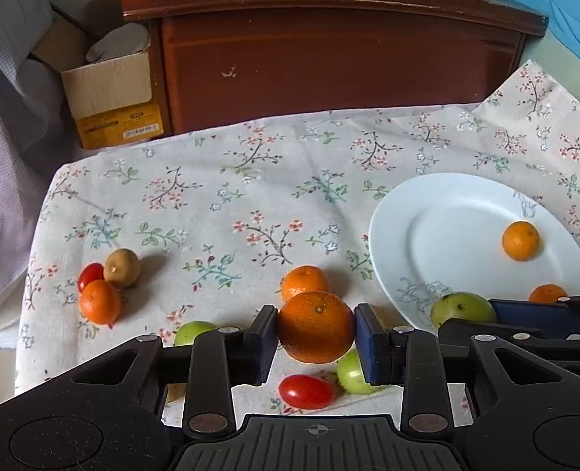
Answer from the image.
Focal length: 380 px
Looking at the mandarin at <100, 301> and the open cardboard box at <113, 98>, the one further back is the open cardboard box.
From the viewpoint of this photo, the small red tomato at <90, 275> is twenty-four centimetres away.
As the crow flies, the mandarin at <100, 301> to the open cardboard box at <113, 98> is thirty-three centimetres.
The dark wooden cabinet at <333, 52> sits thirty-five centimetres from the camera.
